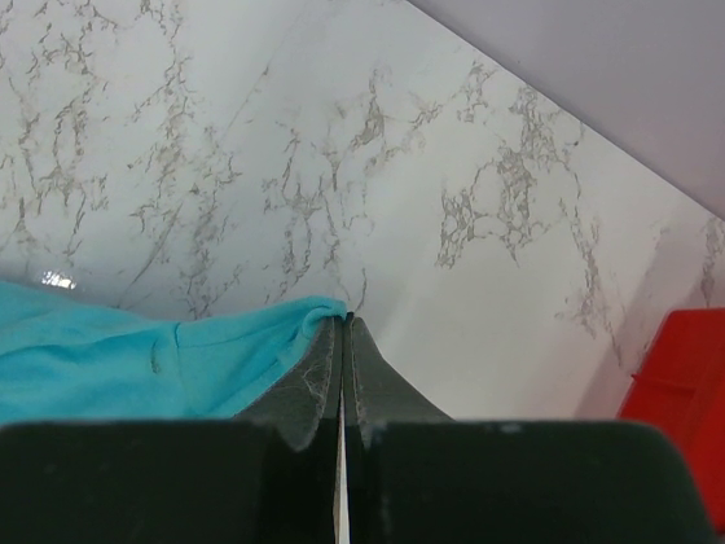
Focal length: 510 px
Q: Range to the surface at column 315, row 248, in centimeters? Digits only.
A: 29.7
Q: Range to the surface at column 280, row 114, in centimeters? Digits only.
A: 29.6
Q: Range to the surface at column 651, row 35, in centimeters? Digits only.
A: 25.8
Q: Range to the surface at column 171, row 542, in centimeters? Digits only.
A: 2.9
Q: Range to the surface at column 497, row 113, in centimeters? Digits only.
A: 32.9
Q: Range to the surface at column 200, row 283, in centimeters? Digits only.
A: 28.1
